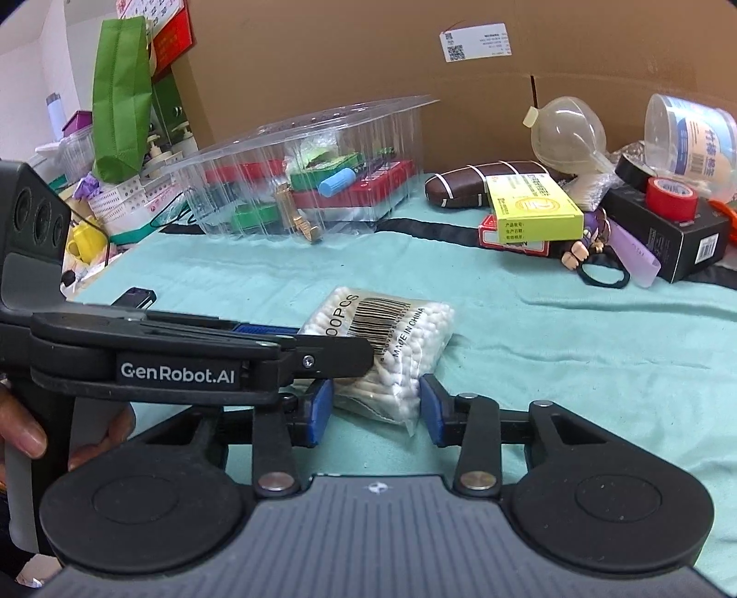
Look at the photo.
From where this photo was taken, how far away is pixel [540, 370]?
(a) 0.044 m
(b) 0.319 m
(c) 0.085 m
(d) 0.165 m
d
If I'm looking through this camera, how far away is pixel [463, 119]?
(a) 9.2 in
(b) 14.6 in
b
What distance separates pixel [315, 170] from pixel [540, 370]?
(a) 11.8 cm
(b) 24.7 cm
b
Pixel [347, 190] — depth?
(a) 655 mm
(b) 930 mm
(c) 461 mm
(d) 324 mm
d
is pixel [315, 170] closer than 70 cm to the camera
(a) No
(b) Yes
b
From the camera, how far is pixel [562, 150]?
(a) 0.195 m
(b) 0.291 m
b
